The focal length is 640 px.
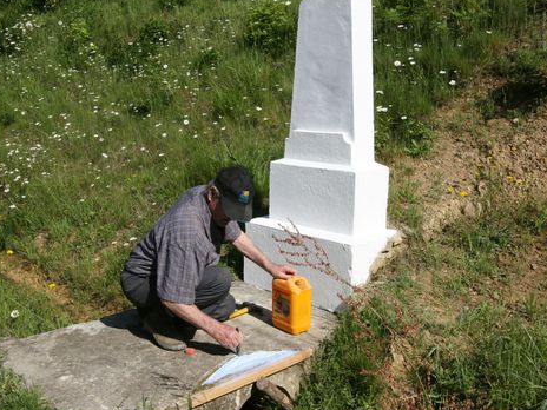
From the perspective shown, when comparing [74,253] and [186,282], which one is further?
[74,253]

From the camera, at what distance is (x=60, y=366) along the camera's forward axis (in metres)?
3.60

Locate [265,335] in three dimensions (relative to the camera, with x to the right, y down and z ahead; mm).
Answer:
(-47, 810, 3976)

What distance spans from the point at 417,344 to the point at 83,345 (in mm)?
1991

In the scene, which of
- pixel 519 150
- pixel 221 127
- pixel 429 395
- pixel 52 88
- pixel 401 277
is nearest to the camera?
pixel 429 395

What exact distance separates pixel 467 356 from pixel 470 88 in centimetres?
331

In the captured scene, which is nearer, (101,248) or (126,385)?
(126,385)

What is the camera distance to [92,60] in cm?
911

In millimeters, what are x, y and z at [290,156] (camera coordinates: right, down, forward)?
(128, -365, 4772)

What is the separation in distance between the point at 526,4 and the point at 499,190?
257cm

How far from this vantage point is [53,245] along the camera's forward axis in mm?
6102

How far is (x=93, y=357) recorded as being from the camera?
3.71 metres

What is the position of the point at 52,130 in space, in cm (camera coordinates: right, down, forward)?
(-270, -91, 785)

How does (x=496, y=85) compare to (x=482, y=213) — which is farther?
(x=496, y=85)

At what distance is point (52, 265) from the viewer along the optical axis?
231 inches

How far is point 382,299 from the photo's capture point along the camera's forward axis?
4.05 m

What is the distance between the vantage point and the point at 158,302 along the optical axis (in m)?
3.81

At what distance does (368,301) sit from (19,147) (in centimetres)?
525

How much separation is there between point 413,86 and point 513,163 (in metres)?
1.39

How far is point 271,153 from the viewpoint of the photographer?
5.87 m

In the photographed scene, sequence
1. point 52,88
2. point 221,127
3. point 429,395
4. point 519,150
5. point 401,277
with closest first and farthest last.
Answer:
point 429,395
point 401,277
point 519,150
point 221,127
point 52,88

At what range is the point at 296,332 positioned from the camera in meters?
3.96

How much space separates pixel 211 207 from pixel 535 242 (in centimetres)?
233
